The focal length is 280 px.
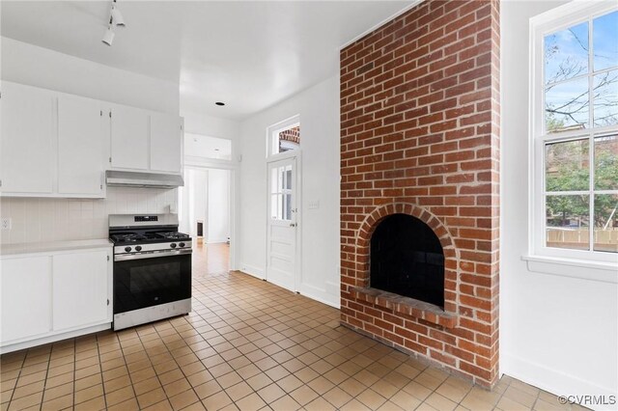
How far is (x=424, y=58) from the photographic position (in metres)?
2.29

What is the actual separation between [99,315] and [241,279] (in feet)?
7.53

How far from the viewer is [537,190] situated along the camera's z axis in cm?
196

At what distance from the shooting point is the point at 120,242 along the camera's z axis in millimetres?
2865

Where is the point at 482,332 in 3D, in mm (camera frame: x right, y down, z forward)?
(1189, 871, 1939)

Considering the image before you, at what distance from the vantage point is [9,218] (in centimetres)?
275

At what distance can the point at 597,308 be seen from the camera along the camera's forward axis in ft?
5.62

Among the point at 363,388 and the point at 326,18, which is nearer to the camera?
the point at 363,388

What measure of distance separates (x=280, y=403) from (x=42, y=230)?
9.78 feet

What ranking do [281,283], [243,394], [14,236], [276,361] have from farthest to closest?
1. [281,283]
2. [14,236]
3. [276,361]
4. [243,394]

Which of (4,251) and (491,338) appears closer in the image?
(491,338)

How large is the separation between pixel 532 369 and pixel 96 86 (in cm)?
489

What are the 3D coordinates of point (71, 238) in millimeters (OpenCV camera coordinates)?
(-2583, 363, 3080)

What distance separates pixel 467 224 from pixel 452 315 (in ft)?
2.22

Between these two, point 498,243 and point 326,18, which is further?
point 326,18

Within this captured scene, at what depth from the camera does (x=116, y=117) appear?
3.09 metres

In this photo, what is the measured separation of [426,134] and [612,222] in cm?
126

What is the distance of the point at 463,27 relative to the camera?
206cm

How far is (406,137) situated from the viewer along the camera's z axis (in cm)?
242

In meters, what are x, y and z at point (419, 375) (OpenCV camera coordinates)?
(0.82, 1.26, 2.10)

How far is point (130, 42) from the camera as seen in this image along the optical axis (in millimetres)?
2842

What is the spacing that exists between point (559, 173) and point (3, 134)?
4.45 metres

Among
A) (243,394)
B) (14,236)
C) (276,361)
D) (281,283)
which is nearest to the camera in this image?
(243,394)
